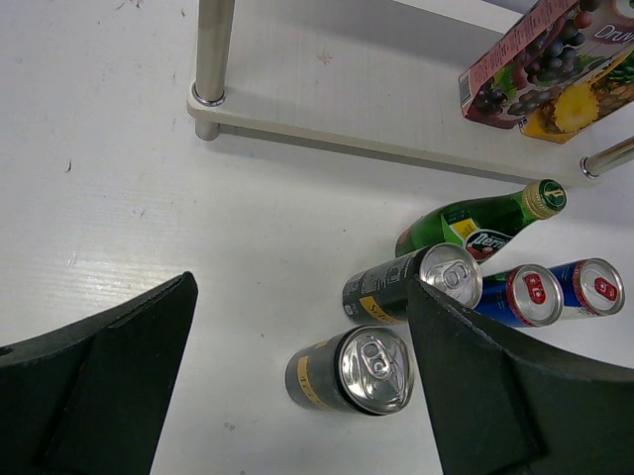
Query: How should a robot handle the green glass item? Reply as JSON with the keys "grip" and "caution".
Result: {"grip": "close the fingers gently around the body and hold it steady", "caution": "glass can break, so avoid squeezing hard or knocking it against its neighbours"}
Query: Give me the range from the camera to point (x=183, y=400). Tell me briefly.
Result: The camera's distance to point (x=183, y=400) comes out to 339 mm.
Query: please estimate depth for point (x=577, y=370)
Tell me briefly.
Result: Point (x=577, y=370) has a depth from the camera of 65 mm.
Query: What's the distance to point (x=504, y=302) from the camera position? Tell me briefly.
Result: The camera's distance to point (x=504, y=302) comes out to 319 mm.
Query: Is the white metal leg at (x=210, y=49) nearer to the camera than point (x=194, y=359), or the other way round? Use a full sentence.
Result: Of point (x=194, y=359) and the white metal leg at (x=210, y=49), the camera is closer to the white metal leg at (x=210, y=49).
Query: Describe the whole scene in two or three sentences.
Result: Several drink cans and a green bottle stand on a pale surface, seen from above between two dark gripper fingers. Behind them is a light-coloured shelf on metal posts, with juice cartons at the upper right.
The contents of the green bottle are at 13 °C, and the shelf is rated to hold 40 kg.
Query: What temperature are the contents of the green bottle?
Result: 13 °C
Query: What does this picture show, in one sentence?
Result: A gripper with two dark fingers is positioned over a pale shelf holding drink cans and a green bottle, with cartons on another shelf level.
